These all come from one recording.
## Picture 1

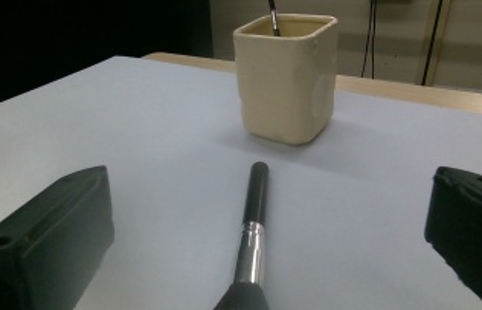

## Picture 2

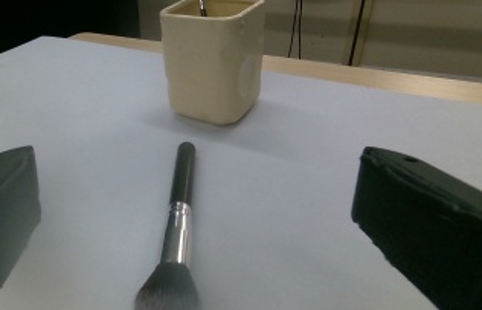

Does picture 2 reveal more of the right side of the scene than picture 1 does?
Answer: yes
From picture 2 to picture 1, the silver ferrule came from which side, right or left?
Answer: left
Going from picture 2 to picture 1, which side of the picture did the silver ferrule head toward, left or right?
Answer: right
